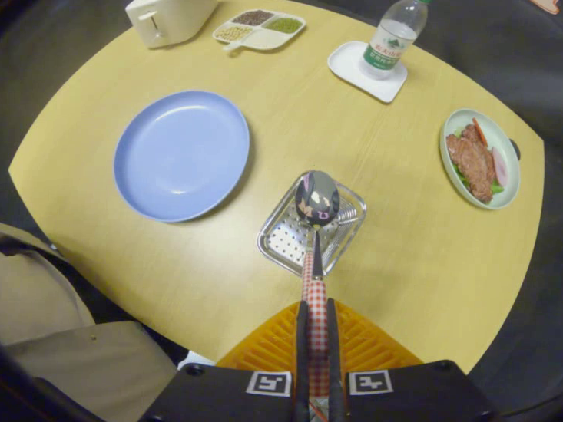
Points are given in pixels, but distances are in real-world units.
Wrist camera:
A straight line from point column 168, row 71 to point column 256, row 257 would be 41.8 centimetres long.
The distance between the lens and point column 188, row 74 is 37.1 centimetres.
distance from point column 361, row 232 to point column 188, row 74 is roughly 43.0 centimetres
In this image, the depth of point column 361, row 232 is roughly 33.7 centimetres.
